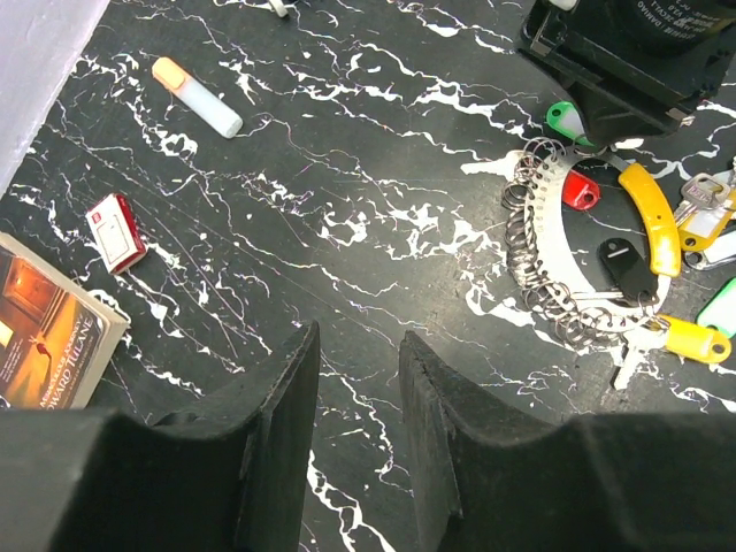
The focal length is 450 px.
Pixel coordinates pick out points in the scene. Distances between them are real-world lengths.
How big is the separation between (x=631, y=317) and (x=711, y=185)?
0.337 feet

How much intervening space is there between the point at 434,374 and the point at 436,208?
266 mm

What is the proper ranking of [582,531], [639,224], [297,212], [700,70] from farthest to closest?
[297,212]
[639,224]
[700,70]
[582,531]

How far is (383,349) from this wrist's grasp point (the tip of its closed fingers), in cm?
20.3

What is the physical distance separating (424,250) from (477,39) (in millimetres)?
177

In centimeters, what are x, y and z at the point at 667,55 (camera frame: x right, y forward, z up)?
(14.5, 21.0, 10.5)

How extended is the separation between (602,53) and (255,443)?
0.780 ft

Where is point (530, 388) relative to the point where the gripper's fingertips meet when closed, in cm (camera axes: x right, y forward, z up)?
(12.2, 16.7, -5.8)

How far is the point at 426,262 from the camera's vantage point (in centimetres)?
34.9

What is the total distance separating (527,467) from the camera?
0.143ft

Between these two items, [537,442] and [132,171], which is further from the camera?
[132,171]

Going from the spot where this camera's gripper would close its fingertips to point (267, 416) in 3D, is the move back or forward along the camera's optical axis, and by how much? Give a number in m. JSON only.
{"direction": "back", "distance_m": 0.074}

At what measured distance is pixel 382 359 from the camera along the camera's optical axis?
0.348m

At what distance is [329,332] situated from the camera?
0.362m

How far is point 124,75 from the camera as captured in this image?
1.513 feet

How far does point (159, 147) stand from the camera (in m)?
0.436

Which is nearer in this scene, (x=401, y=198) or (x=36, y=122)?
(x=401, y=198)

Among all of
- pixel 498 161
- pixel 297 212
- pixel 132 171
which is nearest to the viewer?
pixel 498 161

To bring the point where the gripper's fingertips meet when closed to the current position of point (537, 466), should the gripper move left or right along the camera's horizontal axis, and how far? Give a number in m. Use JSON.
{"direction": "right", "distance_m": 0.018}

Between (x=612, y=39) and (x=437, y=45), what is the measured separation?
187mm

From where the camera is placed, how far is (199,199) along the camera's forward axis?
41.4 centimetres

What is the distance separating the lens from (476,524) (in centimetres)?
6.0

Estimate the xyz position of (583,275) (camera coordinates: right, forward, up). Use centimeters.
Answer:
(15.7, 31.4, 0.3)

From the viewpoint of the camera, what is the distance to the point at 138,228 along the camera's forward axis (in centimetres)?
42.9

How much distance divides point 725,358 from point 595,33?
21.7 centimetres

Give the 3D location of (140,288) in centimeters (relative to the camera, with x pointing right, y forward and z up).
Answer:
(-20.4, 42.0, -0.8)

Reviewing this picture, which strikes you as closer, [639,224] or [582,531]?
[582,531]
